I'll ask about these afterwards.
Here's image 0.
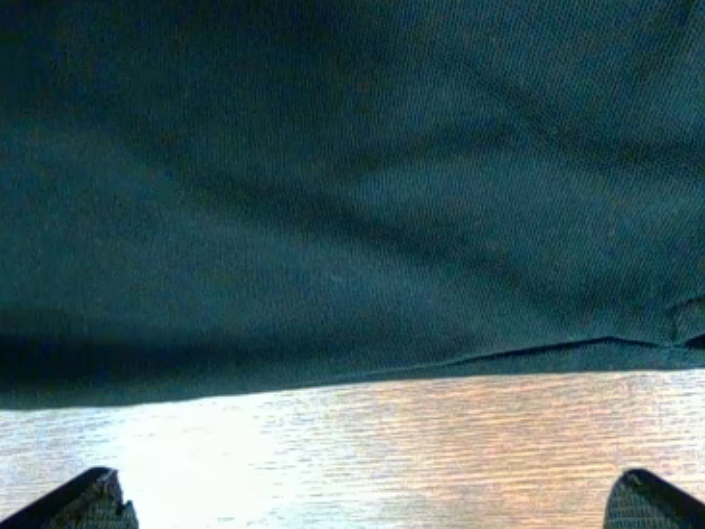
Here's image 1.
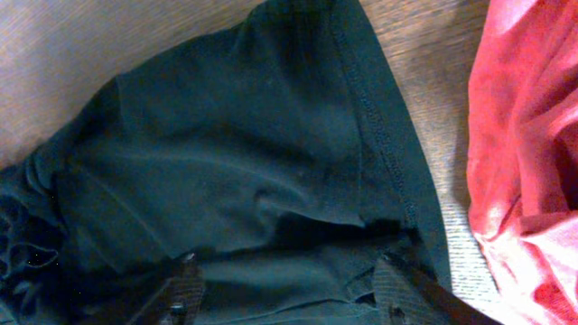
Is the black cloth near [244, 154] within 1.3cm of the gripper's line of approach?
no

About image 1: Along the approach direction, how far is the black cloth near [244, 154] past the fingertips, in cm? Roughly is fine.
11cm

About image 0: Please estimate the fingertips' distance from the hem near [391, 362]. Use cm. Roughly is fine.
9cm

